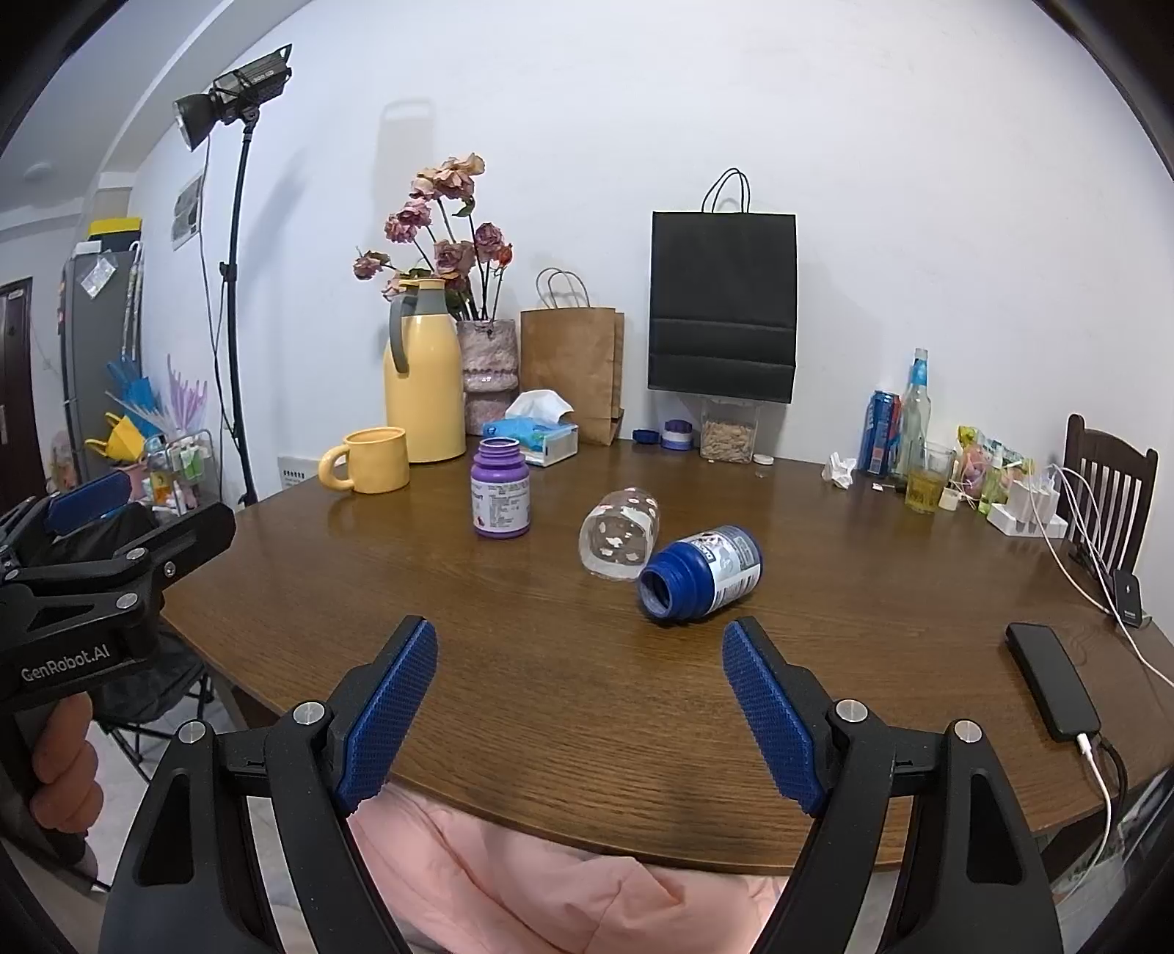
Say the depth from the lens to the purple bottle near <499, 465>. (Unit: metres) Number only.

0.446

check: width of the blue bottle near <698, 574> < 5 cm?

No

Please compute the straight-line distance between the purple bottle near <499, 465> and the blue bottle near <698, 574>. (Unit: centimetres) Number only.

22.7

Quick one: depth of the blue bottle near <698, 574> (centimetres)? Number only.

32.1

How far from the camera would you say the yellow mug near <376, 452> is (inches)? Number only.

22.4

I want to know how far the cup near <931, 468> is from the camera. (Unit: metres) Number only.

0.587

